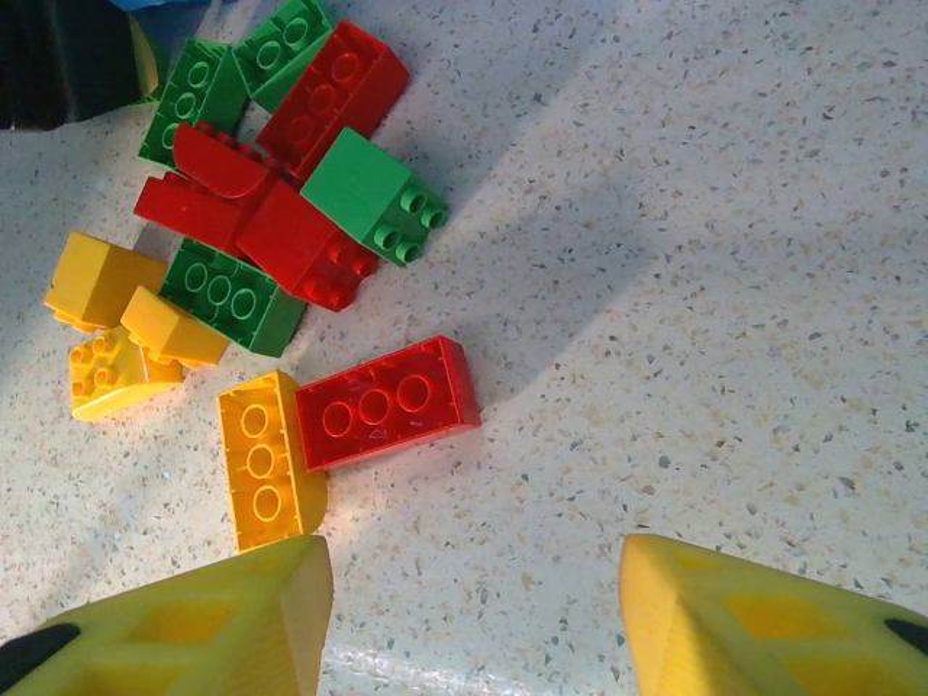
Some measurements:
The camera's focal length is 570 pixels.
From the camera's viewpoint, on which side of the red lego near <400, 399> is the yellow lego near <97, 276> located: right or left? left
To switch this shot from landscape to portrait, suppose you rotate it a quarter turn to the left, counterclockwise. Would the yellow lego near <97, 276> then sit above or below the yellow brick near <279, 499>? below
